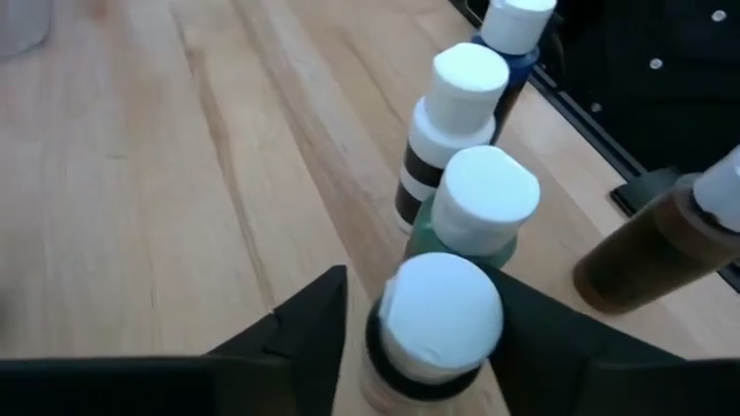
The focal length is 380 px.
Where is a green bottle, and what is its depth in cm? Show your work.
Pixel: (480, 214)
Edge pixels: (433, 194), (516, 235)
Size in the image = √((516 − 433)² + (235 − 194)²) = 93 px
True size ≈ 2.6 cm
Depth = focal length × true size / size in the image = 380 × 2.6 / 93 = 10.6 cm
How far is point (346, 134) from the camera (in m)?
0.249
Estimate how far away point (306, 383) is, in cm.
6.5
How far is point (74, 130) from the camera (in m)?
0.234
